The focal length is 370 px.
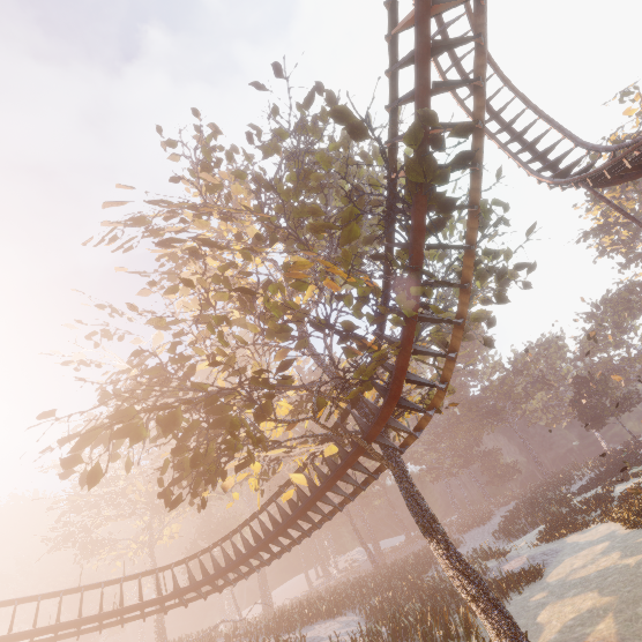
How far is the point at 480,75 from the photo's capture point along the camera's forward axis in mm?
8398

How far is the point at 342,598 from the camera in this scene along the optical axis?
30395 mm

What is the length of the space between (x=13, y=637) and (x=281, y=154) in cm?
2354

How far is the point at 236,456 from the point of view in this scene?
945 cm

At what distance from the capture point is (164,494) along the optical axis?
1027cm

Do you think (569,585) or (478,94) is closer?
(478,94)

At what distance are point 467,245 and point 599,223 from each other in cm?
6716

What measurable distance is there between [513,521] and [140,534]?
136 feet

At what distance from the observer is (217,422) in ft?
29.7

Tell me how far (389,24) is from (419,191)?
4840mm

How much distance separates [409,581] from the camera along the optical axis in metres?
31.2

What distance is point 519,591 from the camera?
18823 mm

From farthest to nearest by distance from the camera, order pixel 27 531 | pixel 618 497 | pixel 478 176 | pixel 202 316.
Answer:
pixel 27 531 > pixel 618 497 > pixel 202 316 > pixel 478 176

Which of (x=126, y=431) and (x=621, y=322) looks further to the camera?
(x=621, y=322)

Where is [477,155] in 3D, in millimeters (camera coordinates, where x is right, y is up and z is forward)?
(3639, 3877, 8648)

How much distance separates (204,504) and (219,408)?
2.63 meters

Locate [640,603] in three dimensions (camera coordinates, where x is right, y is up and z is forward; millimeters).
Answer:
(10031, -8881, 12117)

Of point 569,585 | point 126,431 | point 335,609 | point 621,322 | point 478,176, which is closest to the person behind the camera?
point 126,431

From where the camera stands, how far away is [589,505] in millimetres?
27070

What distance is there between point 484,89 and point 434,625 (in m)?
19.5

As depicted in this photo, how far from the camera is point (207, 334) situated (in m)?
11.0

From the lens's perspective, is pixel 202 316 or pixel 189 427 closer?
pixel 189 427

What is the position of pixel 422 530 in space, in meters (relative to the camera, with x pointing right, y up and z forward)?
(2.83, -5.92, 10.66)
